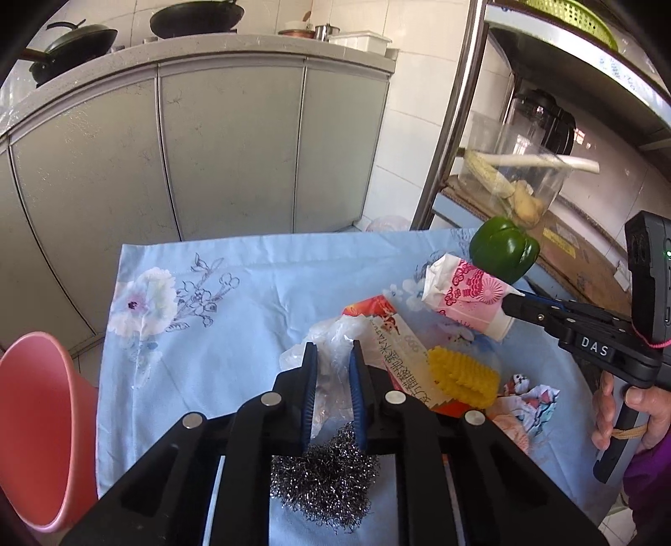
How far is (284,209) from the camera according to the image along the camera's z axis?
835mm

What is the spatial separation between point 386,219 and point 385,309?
2.902 feet

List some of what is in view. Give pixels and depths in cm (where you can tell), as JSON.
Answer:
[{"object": "blue flowered tablecloth", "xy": [231, 315], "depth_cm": 21.5}, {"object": "red box", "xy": [394, 336], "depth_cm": 19.8}, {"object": "pink bin", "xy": [38, 420]}, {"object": "yellow sponge", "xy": [464, 374], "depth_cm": 16.5}, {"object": "steel wool ball", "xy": [323, 483], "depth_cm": 10.9}, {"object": "crumpled clear plastic bag", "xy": [336, 328]}]

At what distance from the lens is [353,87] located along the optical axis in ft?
2.161

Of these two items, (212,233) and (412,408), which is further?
(212,233)

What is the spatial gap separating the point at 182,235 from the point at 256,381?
0.611 metres

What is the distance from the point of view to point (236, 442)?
0.057 meters

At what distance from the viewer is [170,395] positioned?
0.507 feet

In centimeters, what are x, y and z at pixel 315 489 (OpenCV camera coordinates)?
(-1.0, 10.7, 10.5)

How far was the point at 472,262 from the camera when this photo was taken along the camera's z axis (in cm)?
31.3

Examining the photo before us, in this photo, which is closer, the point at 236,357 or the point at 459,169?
the point at 236,357

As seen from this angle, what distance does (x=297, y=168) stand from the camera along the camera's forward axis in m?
0.756

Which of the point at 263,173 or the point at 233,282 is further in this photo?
the point at 263,173

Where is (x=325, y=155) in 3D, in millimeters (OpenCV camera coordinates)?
(-29, -437, 793)

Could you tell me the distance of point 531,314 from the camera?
15.8 centimetres

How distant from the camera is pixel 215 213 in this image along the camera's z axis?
662mm

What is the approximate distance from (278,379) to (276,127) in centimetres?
71.5
